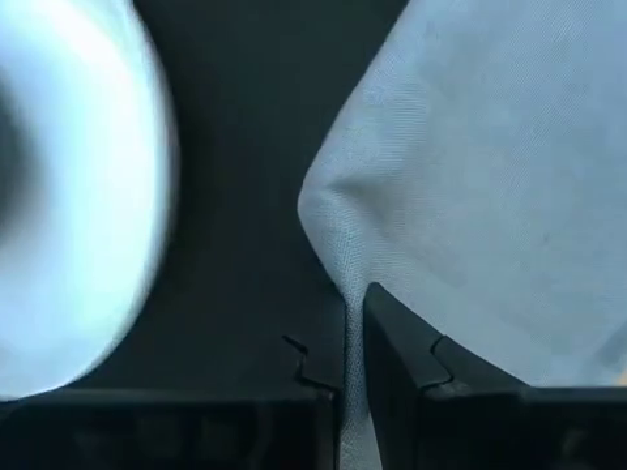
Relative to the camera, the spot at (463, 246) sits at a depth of 150 millimeters.
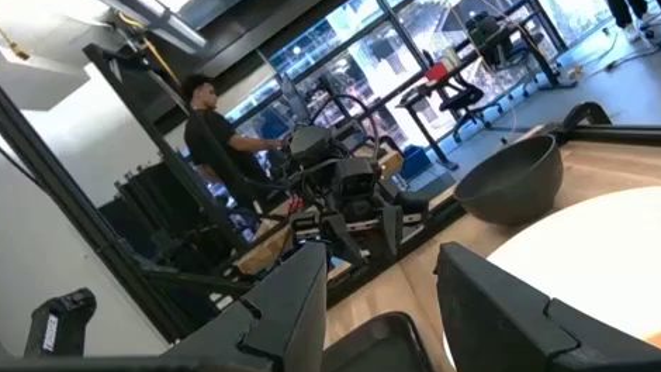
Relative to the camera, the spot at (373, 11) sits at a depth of 3907 millimeters.
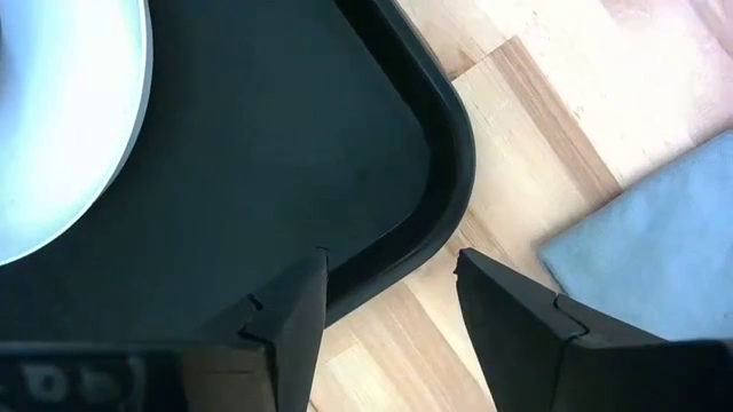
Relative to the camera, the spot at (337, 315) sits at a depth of 210 millimeters.
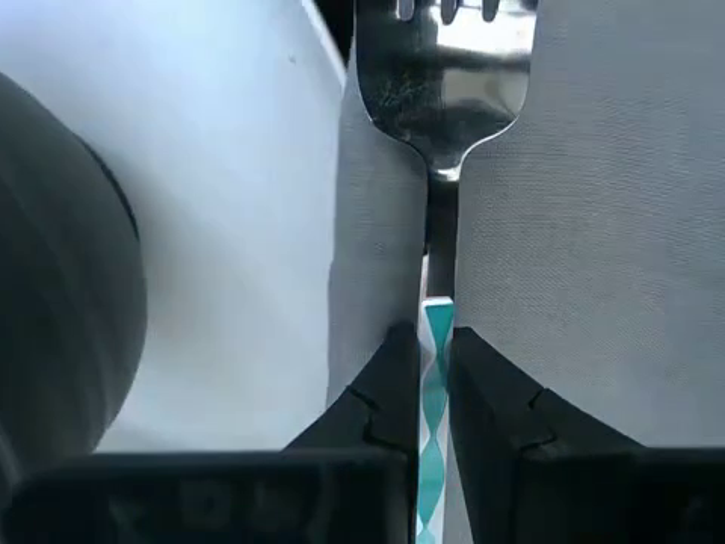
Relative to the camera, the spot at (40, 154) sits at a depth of 112 millimeters.
